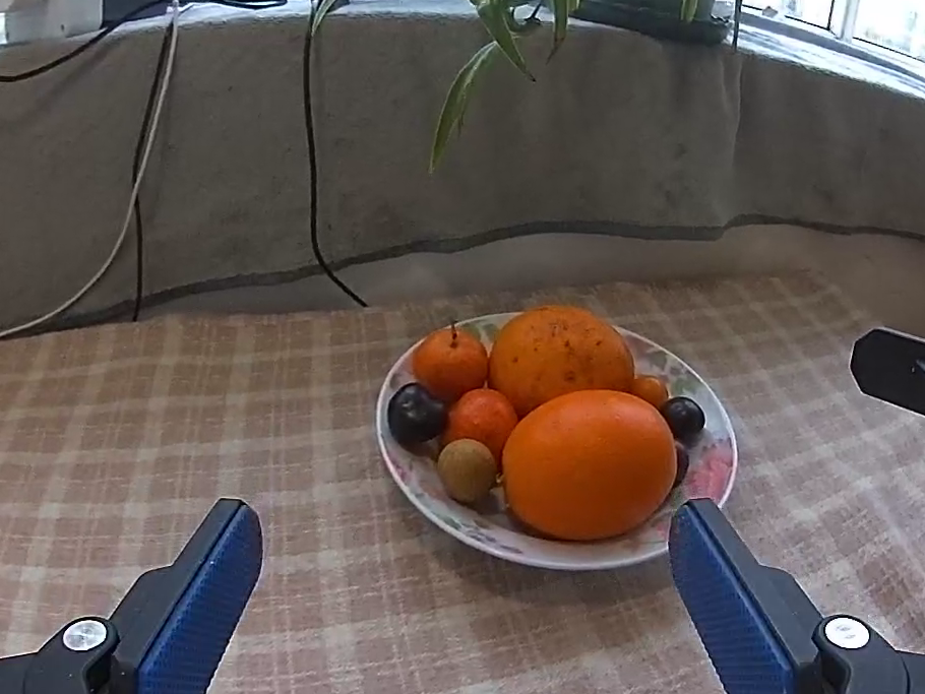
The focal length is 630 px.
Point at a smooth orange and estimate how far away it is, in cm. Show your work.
Pixel: (588, 463)
Opposite edges: (504, 478), (675, 453)
Apparent size = √((675 - 504)² + (478 - 453)²) = 173 px
Actual size ≈ 7.3 cm
Distance from the camera = focal length × actual size / apparent size = 630 × 7.3 / 173 = 26.6 cm
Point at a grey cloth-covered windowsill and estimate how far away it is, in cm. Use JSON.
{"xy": [6, 188], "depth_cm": 33.0}
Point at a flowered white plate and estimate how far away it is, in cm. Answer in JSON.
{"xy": [486, 527], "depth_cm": 25.7}
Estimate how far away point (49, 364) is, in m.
0.347
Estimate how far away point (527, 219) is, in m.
0.453
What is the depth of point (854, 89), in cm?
44.5
